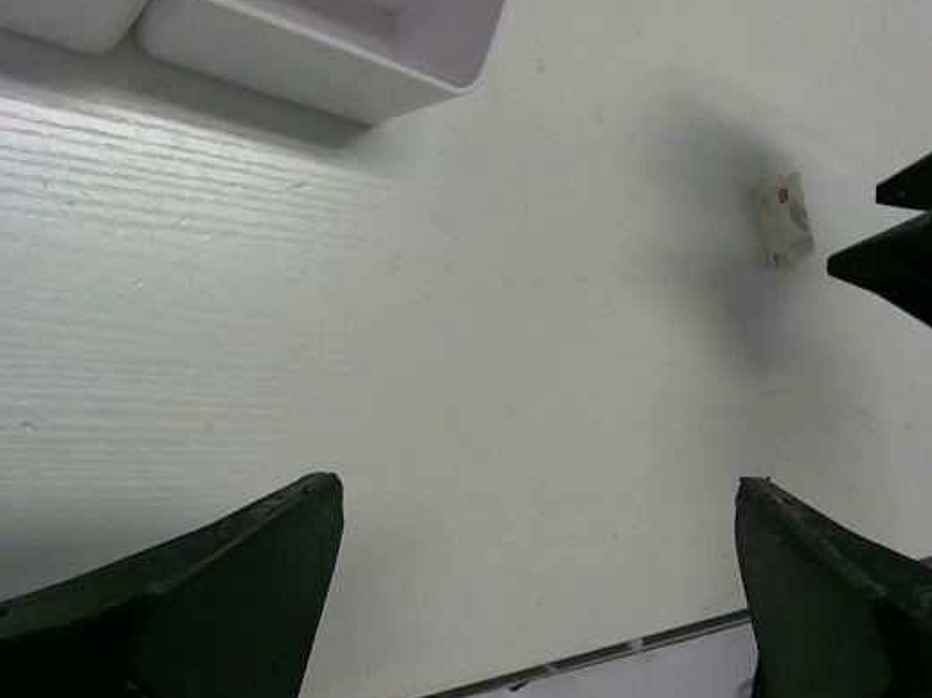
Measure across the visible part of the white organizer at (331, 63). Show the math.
True size: about 11.0 cm
Edges: (148, 48), (490, 48)
Apparent size = 490 - 148 = 342 px
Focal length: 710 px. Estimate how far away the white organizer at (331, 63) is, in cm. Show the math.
Distance = focal length * true size / apparent size = 710 * 11.0 / 342 = 22.8 cm
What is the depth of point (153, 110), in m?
0.239
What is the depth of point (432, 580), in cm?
33.4
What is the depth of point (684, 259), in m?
0.414
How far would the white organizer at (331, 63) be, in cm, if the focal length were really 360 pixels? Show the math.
Distance = focal length * true size / apparent size = 360 * 11.0 / 342 = 11.6 cm
